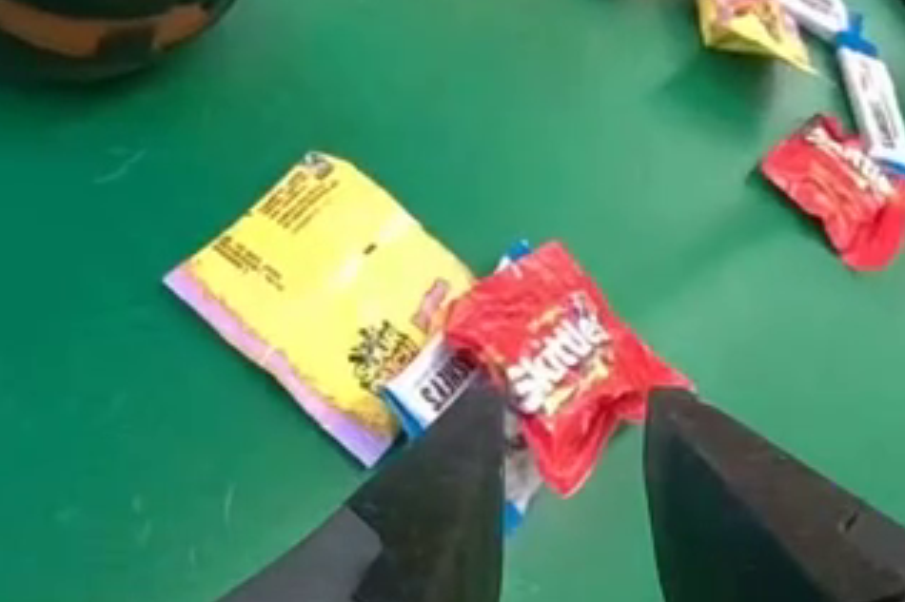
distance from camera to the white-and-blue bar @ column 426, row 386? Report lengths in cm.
28.2 centimeters
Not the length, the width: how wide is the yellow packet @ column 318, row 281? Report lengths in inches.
2.7 inches
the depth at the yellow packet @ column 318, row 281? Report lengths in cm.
28.9 centimeters
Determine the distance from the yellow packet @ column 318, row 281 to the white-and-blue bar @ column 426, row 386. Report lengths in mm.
48 millimeters
